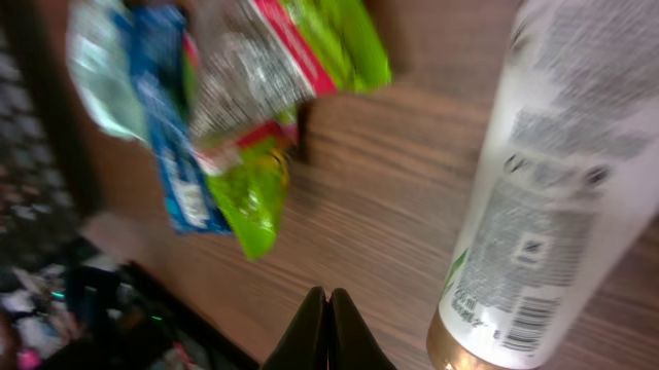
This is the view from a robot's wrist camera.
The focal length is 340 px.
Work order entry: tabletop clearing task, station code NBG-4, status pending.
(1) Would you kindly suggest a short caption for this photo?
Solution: Wrappers and a labelled container on wood
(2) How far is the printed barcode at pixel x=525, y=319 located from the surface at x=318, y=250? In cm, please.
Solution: 15.3 cm
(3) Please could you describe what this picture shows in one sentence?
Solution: A close view of a brown wooden surface shows colourful crumpled wrappers on the left, a white-labelled container with a barcode on the right, and a dark pointed gripper part at the bottom edge.
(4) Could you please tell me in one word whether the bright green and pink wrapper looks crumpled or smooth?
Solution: Crumpled
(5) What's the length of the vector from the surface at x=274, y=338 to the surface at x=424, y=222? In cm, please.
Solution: 25.1 cm
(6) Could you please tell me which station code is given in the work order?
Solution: The station code given is NBG-4.
